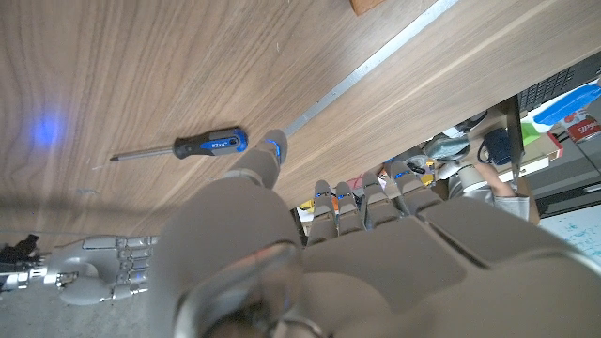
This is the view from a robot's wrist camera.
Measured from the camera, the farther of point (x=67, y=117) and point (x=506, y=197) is point (x=506, y=197).
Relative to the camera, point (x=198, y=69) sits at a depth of 23.5 centimetres.
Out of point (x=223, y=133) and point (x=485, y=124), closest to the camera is point (x=223, y=133).
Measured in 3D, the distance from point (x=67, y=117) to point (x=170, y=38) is 18.1 centimetres.
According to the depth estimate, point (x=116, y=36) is 19.6 centimetres from the camera.
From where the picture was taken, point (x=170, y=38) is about 20.4 centimetres away.
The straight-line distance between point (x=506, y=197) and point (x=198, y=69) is 158.2 centimetres.
